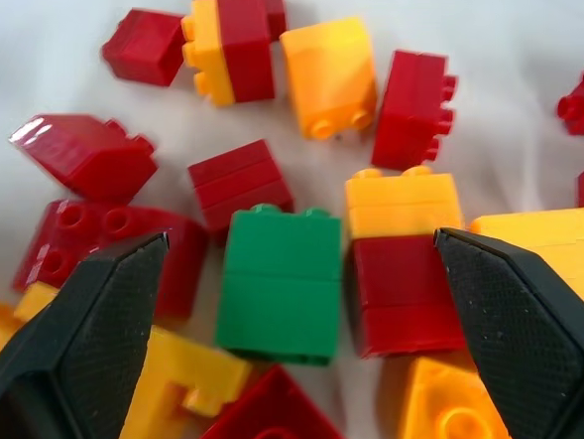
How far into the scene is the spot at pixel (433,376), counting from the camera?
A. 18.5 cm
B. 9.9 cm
B

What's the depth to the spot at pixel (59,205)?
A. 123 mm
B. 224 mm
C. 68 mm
A

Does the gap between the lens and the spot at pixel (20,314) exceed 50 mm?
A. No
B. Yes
B

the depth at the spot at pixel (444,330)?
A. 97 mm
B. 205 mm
A

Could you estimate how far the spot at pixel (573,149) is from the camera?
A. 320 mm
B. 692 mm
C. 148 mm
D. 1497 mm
C

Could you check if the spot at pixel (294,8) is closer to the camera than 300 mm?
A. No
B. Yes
B

